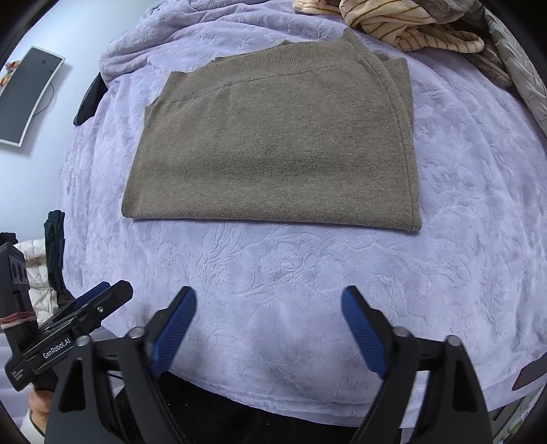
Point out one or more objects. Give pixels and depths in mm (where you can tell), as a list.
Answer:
- lavender bedspread [479,211]
- folded olive-brown knit garment [276,151]: 208 mm
- dark monitor [27,96]

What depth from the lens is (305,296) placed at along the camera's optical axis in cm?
19.2

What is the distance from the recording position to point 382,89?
168 mm

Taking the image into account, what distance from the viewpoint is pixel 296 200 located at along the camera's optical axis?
201 millimetres

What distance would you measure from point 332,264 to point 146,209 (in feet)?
0.885

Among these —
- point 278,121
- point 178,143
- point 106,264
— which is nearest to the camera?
point 278,121

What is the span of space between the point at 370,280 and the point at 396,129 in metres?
0.153

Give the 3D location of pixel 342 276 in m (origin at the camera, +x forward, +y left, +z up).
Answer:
(0.182, -0.067, -0.040)

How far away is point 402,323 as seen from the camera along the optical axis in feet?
0.504

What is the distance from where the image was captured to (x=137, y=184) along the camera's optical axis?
29.4cm

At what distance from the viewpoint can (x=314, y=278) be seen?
191 mm

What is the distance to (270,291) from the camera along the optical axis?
0.204 m

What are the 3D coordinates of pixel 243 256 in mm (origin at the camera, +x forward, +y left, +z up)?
(219, 26, -25)

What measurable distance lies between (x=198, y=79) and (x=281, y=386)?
458 mm

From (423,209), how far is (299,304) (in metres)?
0.153

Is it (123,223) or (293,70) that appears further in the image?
(123,223)

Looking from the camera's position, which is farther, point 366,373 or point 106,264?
point 106,264

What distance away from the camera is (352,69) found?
7.24 inches
